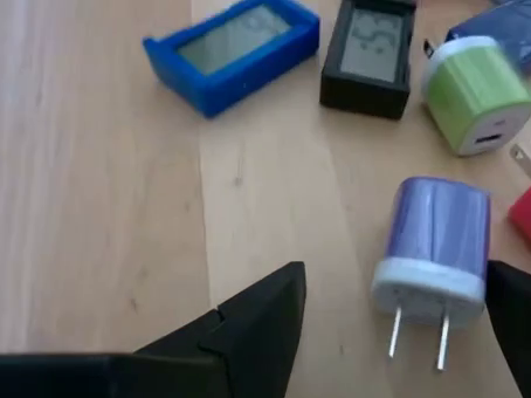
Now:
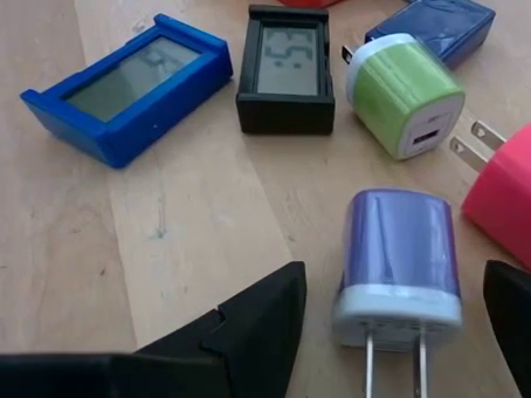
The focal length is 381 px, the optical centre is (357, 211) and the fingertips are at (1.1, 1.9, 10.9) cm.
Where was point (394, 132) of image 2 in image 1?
[460, 130]
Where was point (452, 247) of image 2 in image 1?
[486, 238]
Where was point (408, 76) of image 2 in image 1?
[484, 80]
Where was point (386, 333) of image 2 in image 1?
[415, 303]
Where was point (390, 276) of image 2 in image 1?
[424, 253]
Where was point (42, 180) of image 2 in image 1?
[148, 118]
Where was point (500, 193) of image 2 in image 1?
out of view
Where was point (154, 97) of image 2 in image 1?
[249, 60]
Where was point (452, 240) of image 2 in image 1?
[487, 232]
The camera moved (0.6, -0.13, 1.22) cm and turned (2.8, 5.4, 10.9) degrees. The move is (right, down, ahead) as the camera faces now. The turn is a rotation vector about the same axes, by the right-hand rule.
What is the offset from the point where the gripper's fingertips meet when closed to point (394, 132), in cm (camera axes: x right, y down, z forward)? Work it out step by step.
Match in image 1: (460, 130)
Lens distortion: small
Without the rotation = (460, 130) rotated by (-2.8, -5.4, -10.9) degrees = (407, 136)
Shift in x = 407 − 394 = 13 px
Pixels from centre = 407 − 357 = 50 px
Depth = (focal length × move right − pixels from centre × move ahead) / shift = (381 × 0.6 − 50 × 1.22) / 13 = (228.6 − 61) / 13 = 167.6 / 13 = 12.9 cm
Right of the camera = (x − centre x) × depth / focal length = (394 − 357) × 12.9 / 381 = 1.3 cm
Down from the camera = (y − centre y) × depth / focal length = (132 − 211) × 12.9 / 381 = -2.7 cm
From the fingertips = (right, down, depth) − fingertips = (1.3, -2.7, 12.9) − (1.1, 1.9, 10.9) = (0.2, -4.6, 2.0) cm
Between the fingers? no
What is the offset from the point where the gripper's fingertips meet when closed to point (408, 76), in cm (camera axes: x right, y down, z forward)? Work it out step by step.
Match in image 1: (484, 80)
Lens distortion: small
Without the rotation = (484, 80) rotated by (-2.8, -5.4, -10.9) degrees = (420, 86)
Shift in x = 420 − 408 = 12 px
Pixels from centre = 420 − 357 = 63 px
Depth = (focal length × move right − pixels from centre × move ahead) / shift = (381 × 0.6 − 63 × 1.22) / 12 = (228.6 − 76.86) / 12 = 151.74 / 12 = 12.6 cm
Right of the camera = (x − centre x) × depth / focal length = (408 − 357) × 12.6 / 381 = 1.7 cm
Down from the camera = (y − centre y) × depth / focal length = (76 − 211) × 12.6 / 381 = -4.5 cm
From the fingertips = (right, down, depth) − fingertips = (1.7, -4.5, 12.6) − (1.1, 1.9, 10.9) = (0.6, -6.4, 1.7) cm
Between the fingers? no
